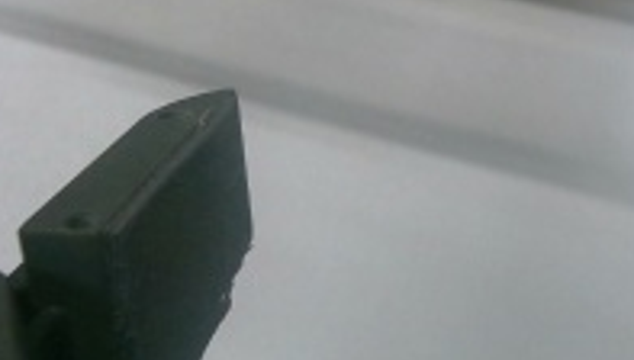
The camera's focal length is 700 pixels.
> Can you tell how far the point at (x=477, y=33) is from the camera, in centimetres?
About 22.5 centimetres from the camera.
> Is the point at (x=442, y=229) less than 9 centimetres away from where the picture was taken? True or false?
false
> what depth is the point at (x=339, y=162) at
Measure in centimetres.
About 20.6 centimetres from the camera.
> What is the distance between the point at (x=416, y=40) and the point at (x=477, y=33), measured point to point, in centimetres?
Best guess: 2.1 centimetres.
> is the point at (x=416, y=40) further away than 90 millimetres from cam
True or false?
true
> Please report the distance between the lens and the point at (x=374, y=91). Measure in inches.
Close to 8.6 inches.
